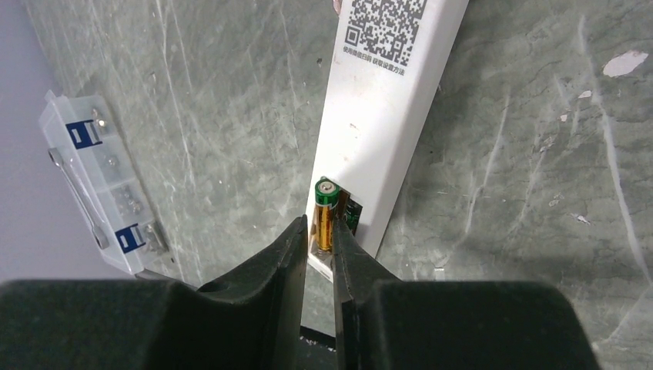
Which side would I find the QR label at (384, 19) on relative to my fingers, left or right? Answer in a sentence.
To line up with the QR label at (384, 19), the gripper must shift right.

Can you tell how far the battery at (327, 190) is from the camera (inches)? Answer in a sentence.
In this image, the depth of the battery at (327, 190) is roughly 5.6 inches.

